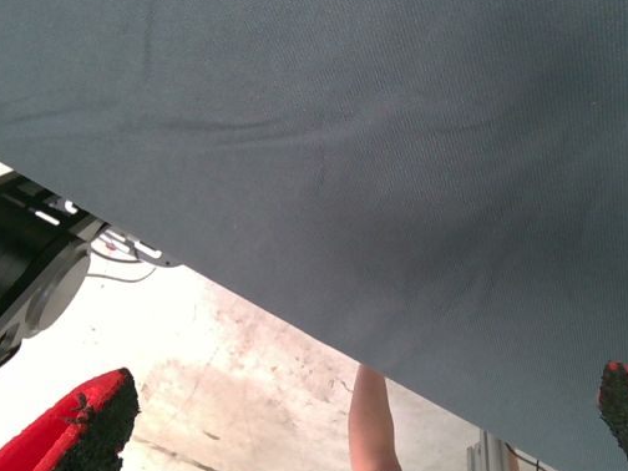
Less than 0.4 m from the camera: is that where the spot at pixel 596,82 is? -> Yes.
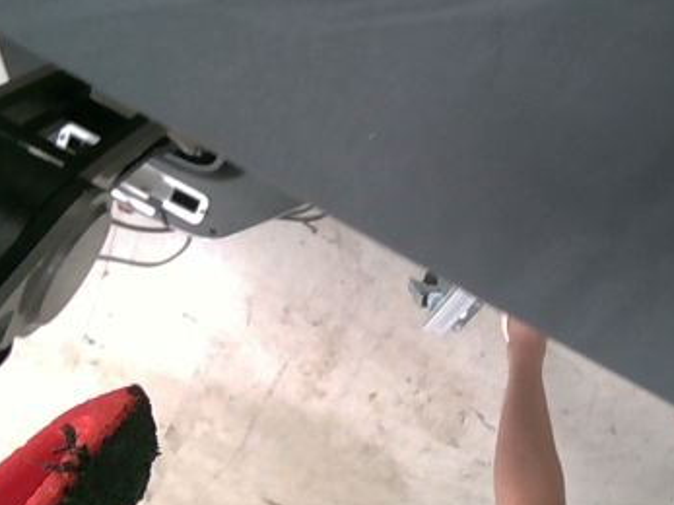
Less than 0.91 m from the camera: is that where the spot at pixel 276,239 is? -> No.
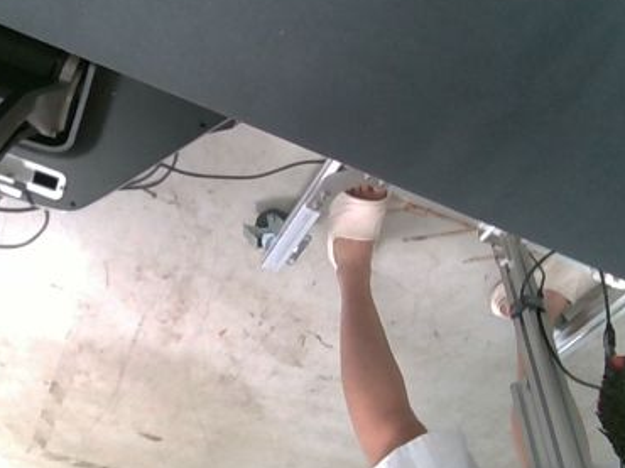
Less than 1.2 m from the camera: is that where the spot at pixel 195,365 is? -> No.
